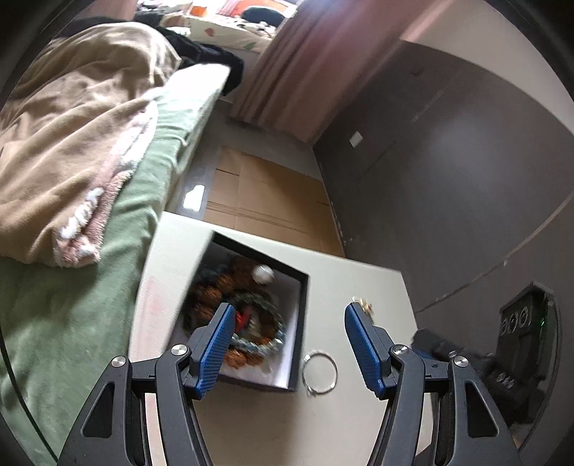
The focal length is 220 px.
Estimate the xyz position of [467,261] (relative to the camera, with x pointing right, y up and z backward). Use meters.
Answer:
(0.578, -0.038, -0.538)

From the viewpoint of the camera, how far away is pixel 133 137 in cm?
24.3

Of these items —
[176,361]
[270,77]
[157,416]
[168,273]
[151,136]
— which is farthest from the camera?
[270,77]

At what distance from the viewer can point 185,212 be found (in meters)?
0.773

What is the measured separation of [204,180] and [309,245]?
0.563 m

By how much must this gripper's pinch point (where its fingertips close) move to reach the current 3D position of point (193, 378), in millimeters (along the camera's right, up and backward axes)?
(-35, -13, 65)

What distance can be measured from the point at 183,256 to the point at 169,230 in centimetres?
3.8

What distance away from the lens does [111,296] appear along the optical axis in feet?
0.526

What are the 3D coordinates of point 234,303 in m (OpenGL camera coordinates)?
(-0.050, -0.050, -0.195)

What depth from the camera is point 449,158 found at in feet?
2.081

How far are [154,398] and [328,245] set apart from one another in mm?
1010

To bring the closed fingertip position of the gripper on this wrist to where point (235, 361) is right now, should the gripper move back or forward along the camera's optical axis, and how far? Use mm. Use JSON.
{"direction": "forward", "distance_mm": 35}

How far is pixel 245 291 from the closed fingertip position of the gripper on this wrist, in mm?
81

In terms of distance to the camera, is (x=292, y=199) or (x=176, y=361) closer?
(x=176, y=361)

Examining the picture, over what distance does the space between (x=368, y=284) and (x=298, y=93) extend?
1355mm

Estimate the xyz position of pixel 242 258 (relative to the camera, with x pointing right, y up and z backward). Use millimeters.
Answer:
(-43, -9, -205)

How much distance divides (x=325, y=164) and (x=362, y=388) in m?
1.419

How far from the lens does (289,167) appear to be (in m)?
1.298

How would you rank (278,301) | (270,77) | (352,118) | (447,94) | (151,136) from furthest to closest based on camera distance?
(352,118) > (270,77) > (447,94) > (151,136) > (278,301)

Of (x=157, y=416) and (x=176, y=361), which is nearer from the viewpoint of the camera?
(x=176, y=361)

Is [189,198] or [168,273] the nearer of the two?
[168,273]

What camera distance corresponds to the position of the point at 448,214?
63.2 cm

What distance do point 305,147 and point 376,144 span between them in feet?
2.316

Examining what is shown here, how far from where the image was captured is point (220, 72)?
64.9 cm

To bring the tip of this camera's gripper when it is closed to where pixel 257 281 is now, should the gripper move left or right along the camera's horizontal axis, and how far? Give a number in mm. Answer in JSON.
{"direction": "left", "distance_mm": 28}

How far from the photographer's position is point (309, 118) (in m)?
1.344

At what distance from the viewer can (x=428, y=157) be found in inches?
28.60
